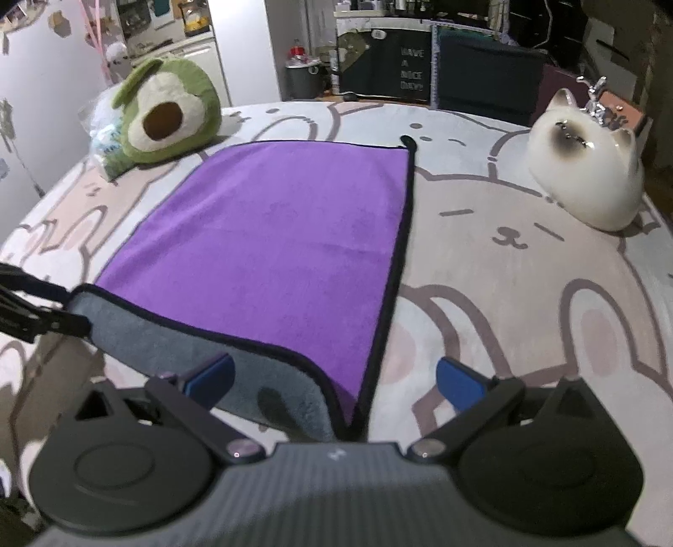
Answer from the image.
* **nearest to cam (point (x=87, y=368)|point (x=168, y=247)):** point (x=87, y=368)
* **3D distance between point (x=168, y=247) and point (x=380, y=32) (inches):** 76.0
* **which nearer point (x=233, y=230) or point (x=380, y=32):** point (x=233, y=230)
